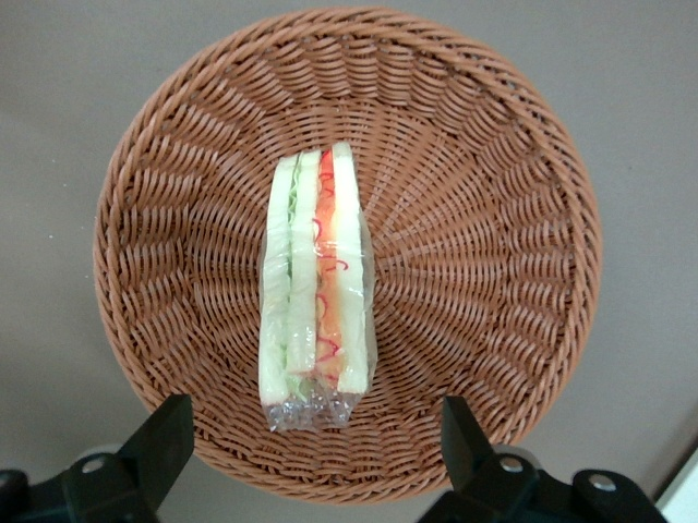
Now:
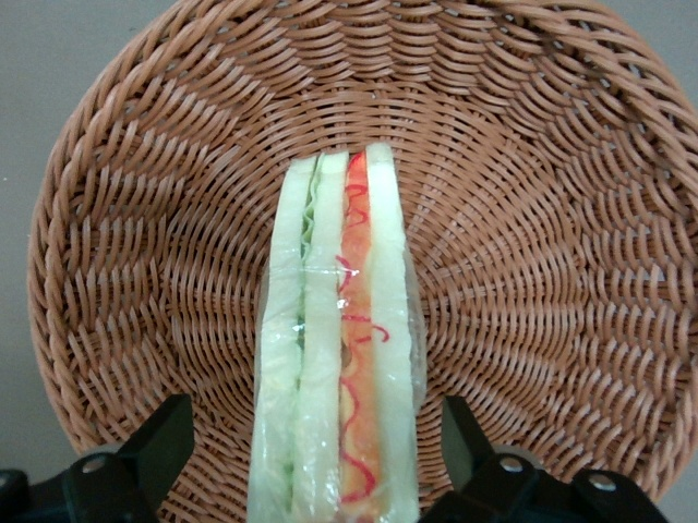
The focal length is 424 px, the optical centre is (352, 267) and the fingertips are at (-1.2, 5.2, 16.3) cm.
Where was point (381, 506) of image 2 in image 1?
[341, 363]
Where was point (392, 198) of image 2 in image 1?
[350, 180]
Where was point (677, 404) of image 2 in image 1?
[566, 320]
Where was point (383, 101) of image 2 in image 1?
[345, 113]
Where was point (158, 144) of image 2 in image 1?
[183, 151]
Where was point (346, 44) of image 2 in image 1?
[314, 74]
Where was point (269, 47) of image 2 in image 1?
[261, 79]
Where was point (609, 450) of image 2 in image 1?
[526, 362]
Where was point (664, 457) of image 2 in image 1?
[559, 358]
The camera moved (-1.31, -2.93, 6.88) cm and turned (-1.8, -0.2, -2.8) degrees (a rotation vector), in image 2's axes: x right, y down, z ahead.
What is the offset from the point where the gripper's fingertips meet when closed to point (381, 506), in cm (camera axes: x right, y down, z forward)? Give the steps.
In image 1: (341, 363)
Lens distortion: small
With the camera's turn undone = (341, 363) rotated by (1.8, 0.2, 2.8) degrees = (338, 348)
Disparity in y = 348 - 506 = -158 px
Pixels from centre = 348 - 267 = 81 px
Depth = (focal length * move down - pixels from centre * move ahead) / disparity = (424 * (-2.93) - 81 * 6.88) / (-158) = (-1242.32 - 557.28) / (-158) = -1799.6 / (-158) = 11.4 cm
Right of the camera = (x - centre x) * depth / focal length = (381 - 352) * 11.4 / 424 = 0.8 cm
Down from the camera = (y - centre y) * depth / focal length = (506 - 267) * 11.4 / 424 = 6.4 cm
From the fingertips = (right, down, depth) - fingertips = (0.8, 6.4, 11.4) - (-1.2, 5.2, 16.3) = (2.0, 1.2, -4.9) cm
Between the fingers? no
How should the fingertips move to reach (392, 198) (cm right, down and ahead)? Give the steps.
In image 1: (350, 180)
Lens distortion: small
With the camera's turn undone = (350, 180) rotated by (1.8, 0.2, 2.8) degrees = (356, 166)
Disparity in x = 356 - 392 = -36 px
Pixels from centre = 356 - 352 = 4 px
Depth = (focal length * move right - pixels from centre * move ahead) / disparity = (424 * (-1.31) - 4 * 6.88) / (-36) = (-555.44 - 27.52) / (-36) = -582.96 / (-36) = 16.2 cm
Right of the camera = (x - centre x) * depth / focal length = (392 - 352) * 16.2 / 424 = 1.5 cm
Down from the camera = (y - centre y) * depth / focal length = (198 - 267) * 16.2 / 424 = -2.6 cm
From the fingertips = (right, down, depth) - fingertips = (1.5, -2.6, 16.2) - (-1.2, 5.2, 16.3) = (2.7, -7.8, -0.1) cm
Between the fingers? no
